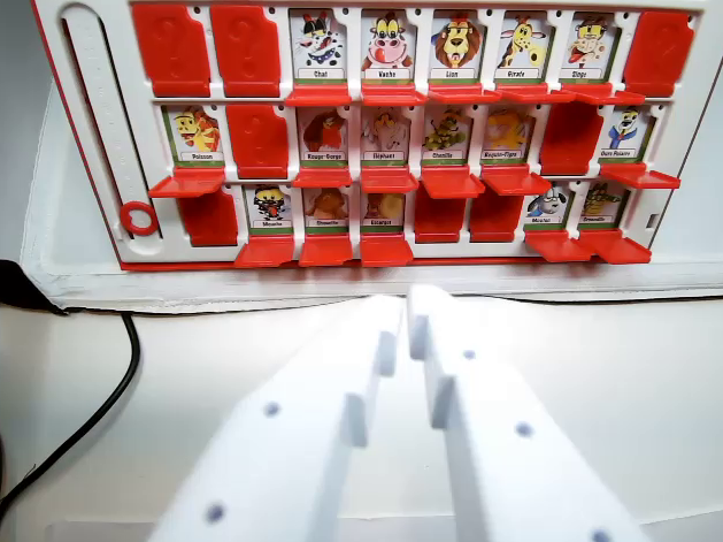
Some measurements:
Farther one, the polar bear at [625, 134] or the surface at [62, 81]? polar bear at [625, 134]
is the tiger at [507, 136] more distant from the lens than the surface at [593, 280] No
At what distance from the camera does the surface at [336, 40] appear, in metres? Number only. 0.181
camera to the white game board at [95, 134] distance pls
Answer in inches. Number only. 7.6
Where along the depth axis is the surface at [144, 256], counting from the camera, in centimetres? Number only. 23.0
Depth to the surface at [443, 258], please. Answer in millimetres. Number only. 242
